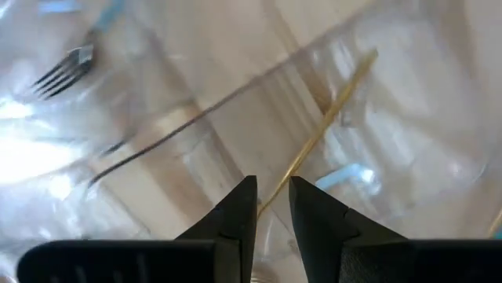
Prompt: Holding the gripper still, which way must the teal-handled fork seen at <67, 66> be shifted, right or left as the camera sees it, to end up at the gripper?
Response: right

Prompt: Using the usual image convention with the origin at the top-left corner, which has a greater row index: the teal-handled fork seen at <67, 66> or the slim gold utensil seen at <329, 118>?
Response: the slim gold utensil

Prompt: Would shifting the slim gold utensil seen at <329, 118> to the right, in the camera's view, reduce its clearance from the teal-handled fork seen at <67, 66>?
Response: no

